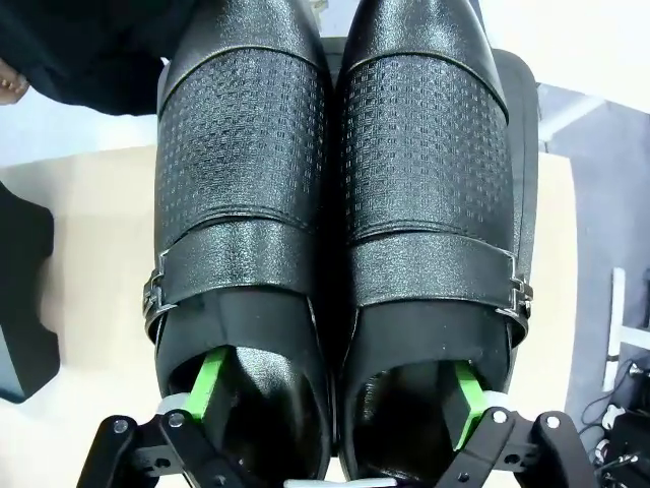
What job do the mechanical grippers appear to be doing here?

They seem to be gripping a pair of shoes by their openings, perhaps to pick them up or place them.

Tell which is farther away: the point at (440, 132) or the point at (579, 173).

The point at (579, 173).

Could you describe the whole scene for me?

A pair of black shoes with textured uppers and buckled straps lies side by side above a pale tabletop. Two black mechanical grippers with bright green pads reach in from the bottom, one at each shoe opening. A grey floor and some cables show on the right, and someone in dark clothing is partly visible at the top left.

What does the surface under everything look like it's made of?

It looks like pale wood or a wood-look board.

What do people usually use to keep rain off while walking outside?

An umbrella

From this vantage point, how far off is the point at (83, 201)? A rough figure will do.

12 in.

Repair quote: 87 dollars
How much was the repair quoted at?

The repair was quoted at 87 dollars.

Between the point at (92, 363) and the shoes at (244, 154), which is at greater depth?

The point at (92, 363).

